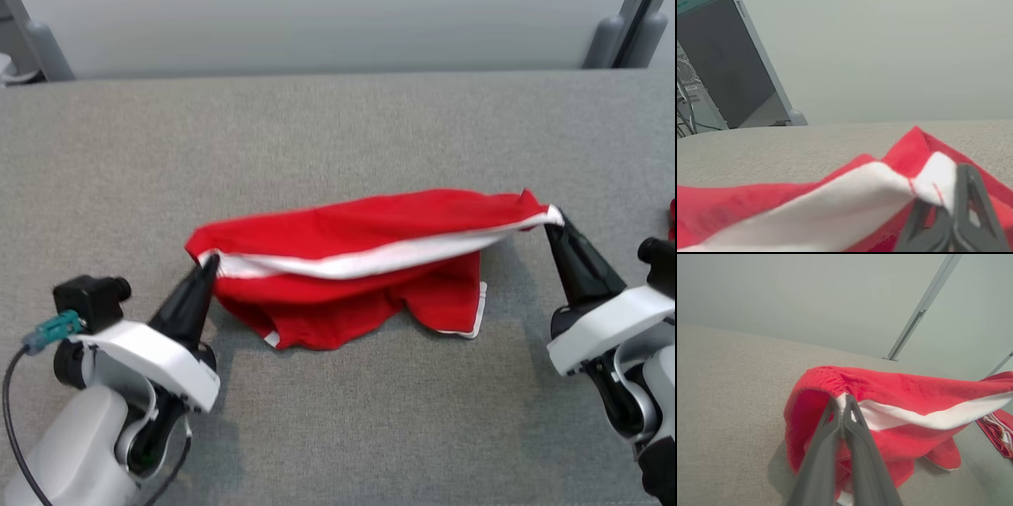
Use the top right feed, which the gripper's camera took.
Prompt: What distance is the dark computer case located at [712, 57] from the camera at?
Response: 142.8 cm.

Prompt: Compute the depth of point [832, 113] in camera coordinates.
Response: 93.5 cm.

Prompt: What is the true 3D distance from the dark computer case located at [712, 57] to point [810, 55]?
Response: 65.7 cm.

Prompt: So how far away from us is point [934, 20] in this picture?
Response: 68.9 cm.

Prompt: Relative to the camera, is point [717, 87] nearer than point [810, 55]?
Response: No.

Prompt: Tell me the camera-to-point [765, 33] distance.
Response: 90.6 cm.

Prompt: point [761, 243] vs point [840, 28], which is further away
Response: Point [840, 28].

